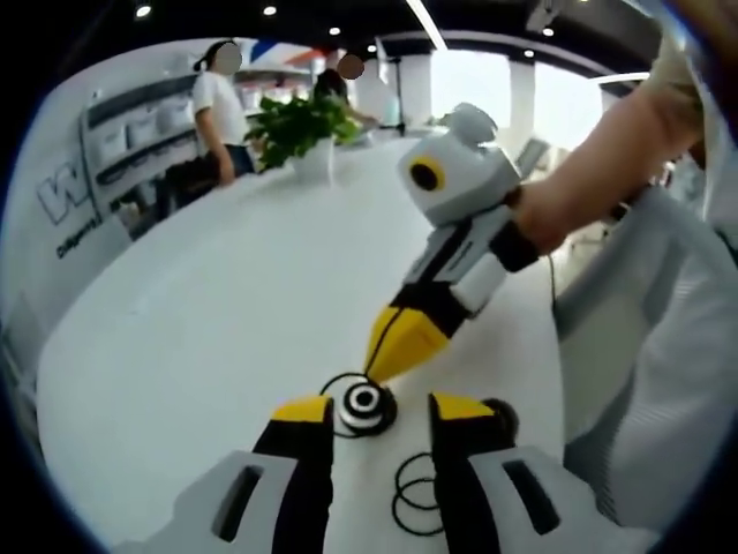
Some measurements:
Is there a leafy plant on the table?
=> Yes, there is.
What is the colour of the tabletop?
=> The tabletop is white.
Compared with the spot at column 369, row 110, is the spot at column 453, row 271 closer to the camera? Answer in JSON.
=> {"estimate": true}
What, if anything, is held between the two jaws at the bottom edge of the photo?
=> Nothing; the jaws are open.
